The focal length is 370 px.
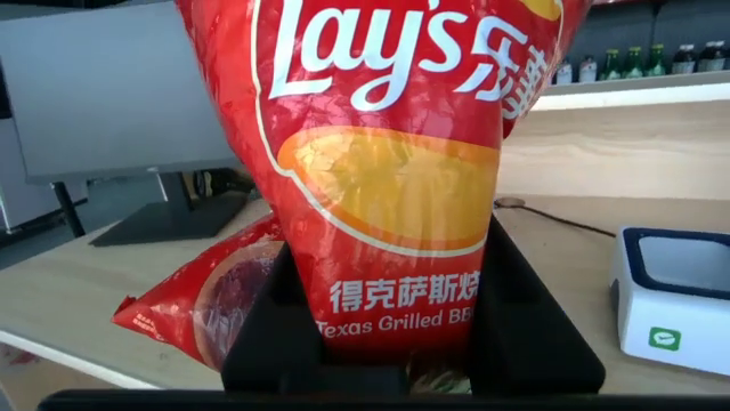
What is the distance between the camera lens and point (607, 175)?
58.8 cm

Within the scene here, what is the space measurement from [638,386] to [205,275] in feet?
1.19

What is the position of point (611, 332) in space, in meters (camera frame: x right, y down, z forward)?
(0.242, 0.118, 0.367)

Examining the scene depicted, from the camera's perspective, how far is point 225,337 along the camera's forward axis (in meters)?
0.09

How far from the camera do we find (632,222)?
55.1 centimetres

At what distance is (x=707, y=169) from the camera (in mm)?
533

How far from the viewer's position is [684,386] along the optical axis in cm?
30.5

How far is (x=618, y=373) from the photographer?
324 mm

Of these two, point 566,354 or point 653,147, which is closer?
point 566,354

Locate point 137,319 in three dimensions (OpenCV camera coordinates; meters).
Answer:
(-0.064, 0.030, 0.105)

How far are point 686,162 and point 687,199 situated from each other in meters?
0.06

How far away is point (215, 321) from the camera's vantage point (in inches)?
3.68

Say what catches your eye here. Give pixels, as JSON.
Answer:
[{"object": "white barcode scanner", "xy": [673, 298]}, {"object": "chip bag", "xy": [388, 171]}]

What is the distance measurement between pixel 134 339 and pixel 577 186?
2.195ft

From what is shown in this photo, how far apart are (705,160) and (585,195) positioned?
0.15m

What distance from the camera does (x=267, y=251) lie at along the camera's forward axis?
0.339 ft
